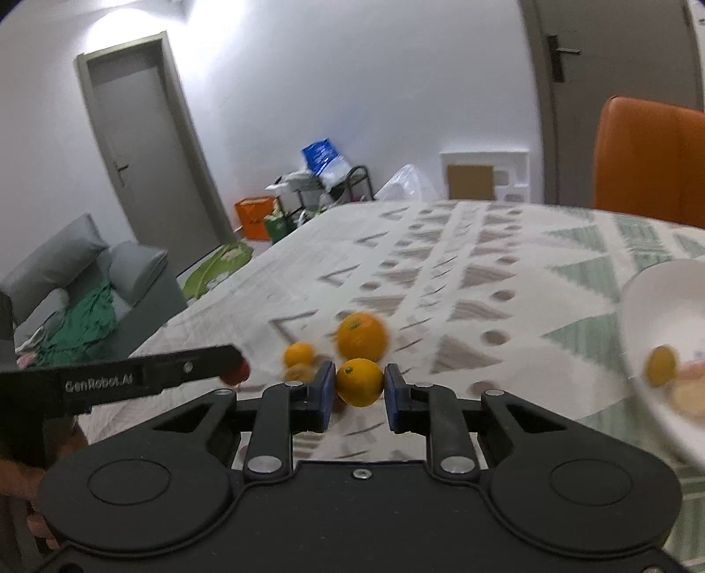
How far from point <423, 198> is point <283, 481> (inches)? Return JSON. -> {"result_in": 63.4}
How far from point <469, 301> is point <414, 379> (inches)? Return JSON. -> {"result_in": 3.5}
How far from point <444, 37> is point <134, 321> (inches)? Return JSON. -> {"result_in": 79.1}
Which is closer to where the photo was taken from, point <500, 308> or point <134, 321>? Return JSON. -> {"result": "point <500, 308>"}
